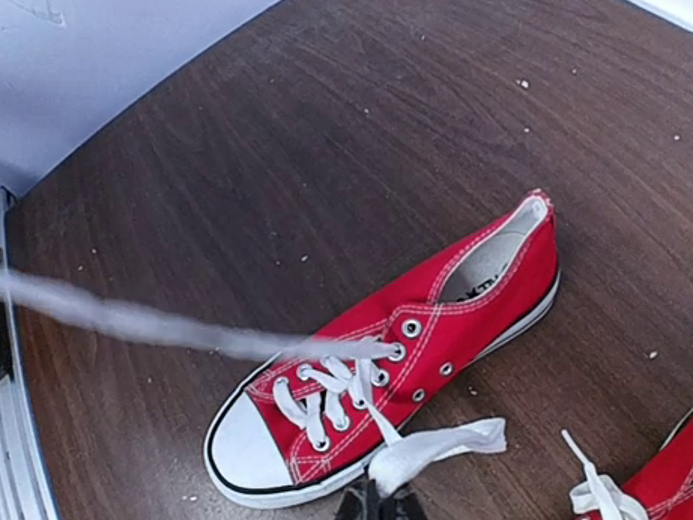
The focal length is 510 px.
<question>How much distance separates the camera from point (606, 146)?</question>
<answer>13.6 in.</answer>
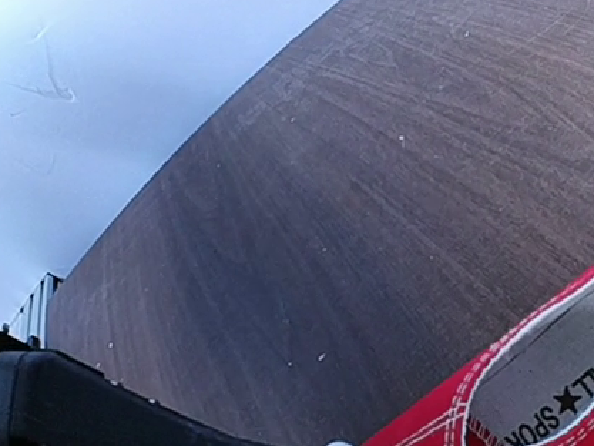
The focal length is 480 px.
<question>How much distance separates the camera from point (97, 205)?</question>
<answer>23.6 in.</answer>
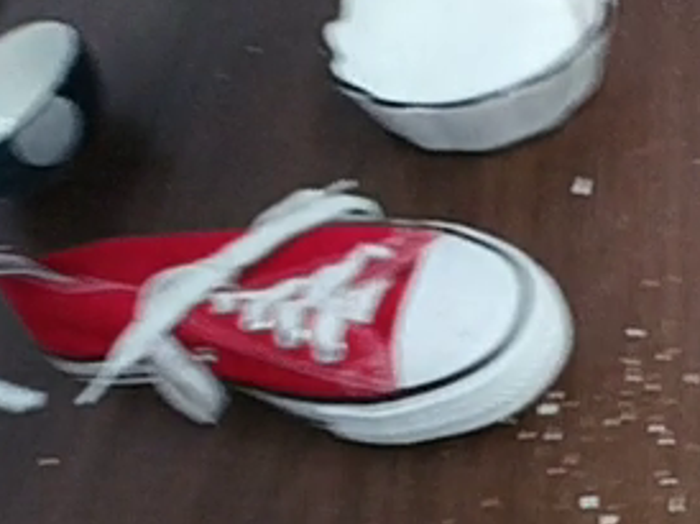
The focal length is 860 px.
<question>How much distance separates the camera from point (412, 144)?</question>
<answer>16.3 in.</answer>
